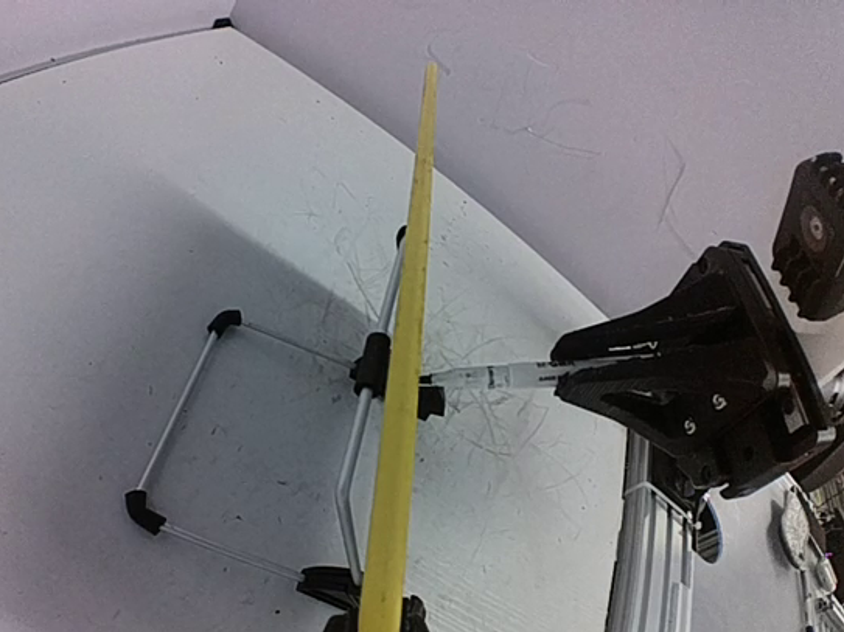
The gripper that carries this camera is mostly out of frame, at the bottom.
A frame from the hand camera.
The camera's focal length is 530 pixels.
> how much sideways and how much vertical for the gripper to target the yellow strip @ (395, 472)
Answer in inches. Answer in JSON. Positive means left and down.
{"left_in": -0.1, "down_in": -1.4}
